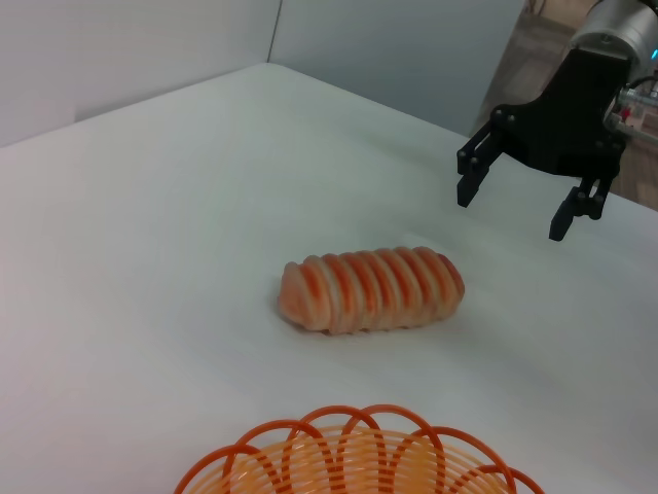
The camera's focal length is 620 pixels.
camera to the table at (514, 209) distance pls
about 0.651 m
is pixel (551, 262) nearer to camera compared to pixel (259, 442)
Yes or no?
no
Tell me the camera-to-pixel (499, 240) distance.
about 0.580 m
